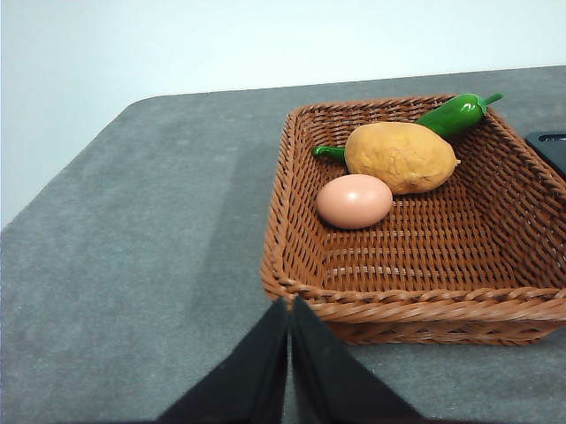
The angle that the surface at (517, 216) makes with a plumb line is 26°.
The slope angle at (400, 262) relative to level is 1°.
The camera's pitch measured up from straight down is 57°.
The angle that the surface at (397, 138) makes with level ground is 21°.
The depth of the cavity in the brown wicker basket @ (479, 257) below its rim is 5.2 centimeters.
